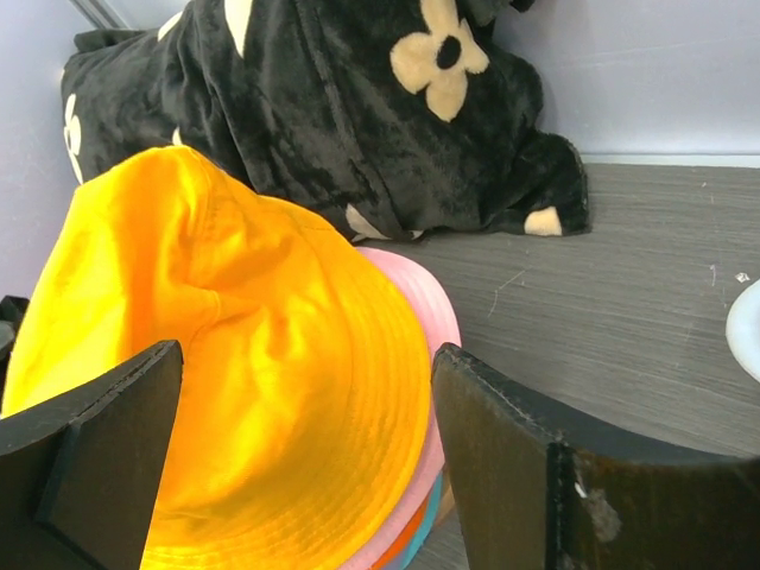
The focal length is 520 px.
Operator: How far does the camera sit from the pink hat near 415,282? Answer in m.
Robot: roughly 0.32 meters
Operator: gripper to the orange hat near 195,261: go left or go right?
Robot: left
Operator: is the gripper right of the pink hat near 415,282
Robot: no
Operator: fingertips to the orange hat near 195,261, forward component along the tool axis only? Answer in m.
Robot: roughly 0.07 meters
